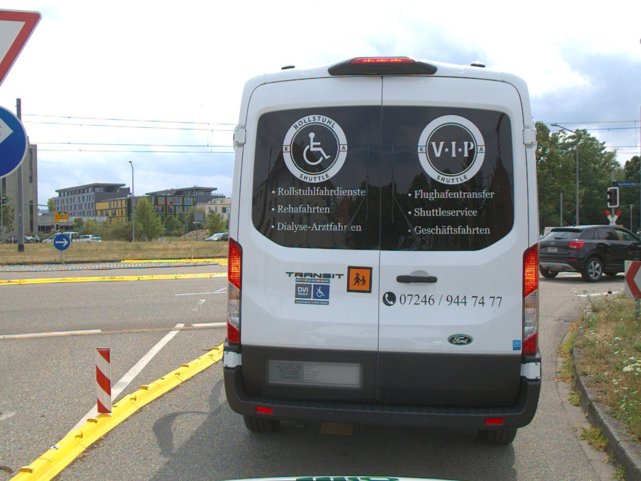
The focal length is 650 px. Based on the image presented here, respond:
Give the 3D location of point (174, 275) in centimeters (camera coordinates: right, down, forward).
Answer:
(-415, 95, 1829)

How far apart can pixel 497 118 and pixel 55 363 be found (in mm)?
5699

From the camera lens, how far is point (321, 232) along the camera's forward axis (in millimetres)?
3994

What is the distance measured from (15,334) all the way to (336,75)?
7.40 metres

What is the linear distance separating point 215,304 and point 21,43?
7856mm

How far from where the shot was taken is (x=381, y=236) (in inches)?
152

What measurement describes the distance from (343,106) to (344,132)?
158mm

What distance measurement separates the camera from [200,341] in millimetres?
8826

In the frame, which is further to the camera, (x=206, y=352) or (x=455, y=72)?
(x=206, y=352)

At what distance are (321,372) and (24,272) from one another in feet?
63.3

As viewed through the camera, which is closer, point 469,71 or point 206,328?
point 469,71

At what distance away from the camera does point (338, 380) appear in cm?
375

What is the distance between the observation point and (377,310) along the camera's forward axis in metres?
3.82

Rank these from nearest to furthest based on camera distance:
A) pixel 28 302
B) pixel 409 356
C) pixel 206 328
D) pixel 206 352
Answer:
1. pixel 409 356
2. pixel 206 352
3. pixel 206 328
4. pixel 28 302

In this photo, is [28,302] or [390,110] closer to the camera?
[390,110]

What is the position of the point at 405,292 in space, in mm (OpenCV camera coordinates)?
(498, 289, 3803)

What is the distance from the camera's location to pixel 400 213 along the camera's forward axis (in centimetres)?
388

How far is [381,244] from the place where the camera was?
3.84 metres

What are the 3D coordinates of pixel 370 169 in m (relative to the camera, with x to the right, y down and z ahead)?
(0.30, -0.40, 3.83)

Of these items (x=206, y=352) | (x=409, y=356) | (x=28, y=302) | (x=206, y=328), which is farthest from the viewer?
(x=28, y=302)

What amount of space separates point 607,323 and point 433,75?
6045 mm

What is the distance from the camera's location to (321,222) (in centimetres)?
377

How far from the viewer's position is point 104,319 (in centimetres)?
1075
